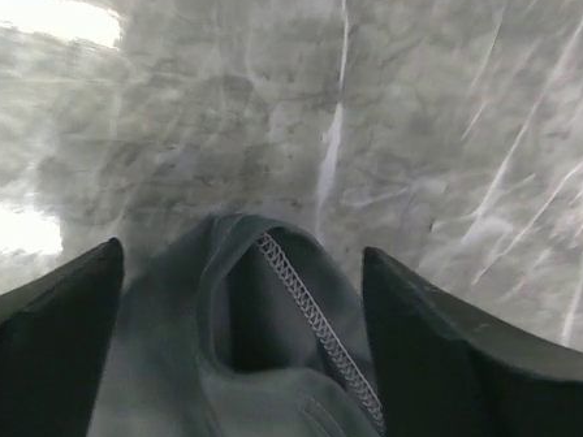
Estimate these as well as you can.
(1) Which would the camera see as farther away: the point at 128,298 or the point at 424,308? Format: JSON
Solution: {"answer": "point at 128,298"}
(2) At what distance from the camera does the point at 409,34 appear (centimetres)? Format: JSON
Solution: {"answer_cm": 15.5}
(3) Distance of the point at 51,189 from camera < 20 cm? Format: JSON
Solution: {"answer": true}
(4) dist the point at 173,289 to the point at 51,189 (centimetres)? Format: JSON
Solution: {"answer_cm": 4.9}
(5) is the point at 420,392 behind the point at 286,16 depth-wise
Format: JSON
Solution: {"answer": false}
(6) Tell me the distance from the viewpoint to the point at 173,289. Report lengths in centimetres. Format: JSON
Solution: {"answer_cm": 16.5}
